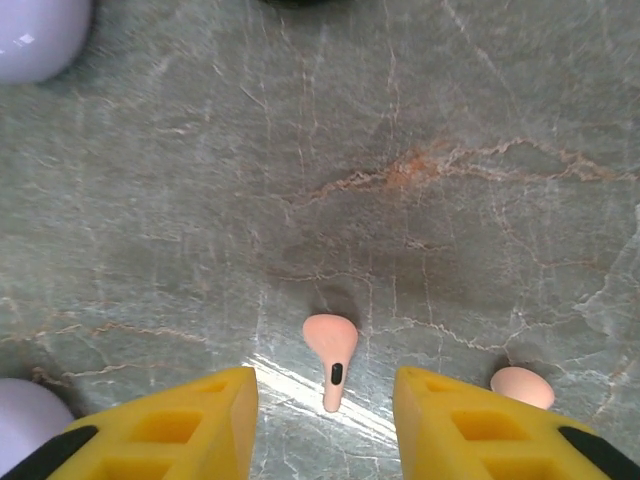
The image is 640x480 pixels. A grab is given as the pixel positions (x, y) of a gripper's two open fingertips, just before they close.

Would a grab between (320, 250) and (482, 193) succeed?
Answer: No

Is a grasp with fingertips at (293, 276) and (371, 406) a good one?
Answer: No

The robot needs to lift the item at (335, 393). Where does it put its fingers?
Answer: [[260, 353], [411, 330]]

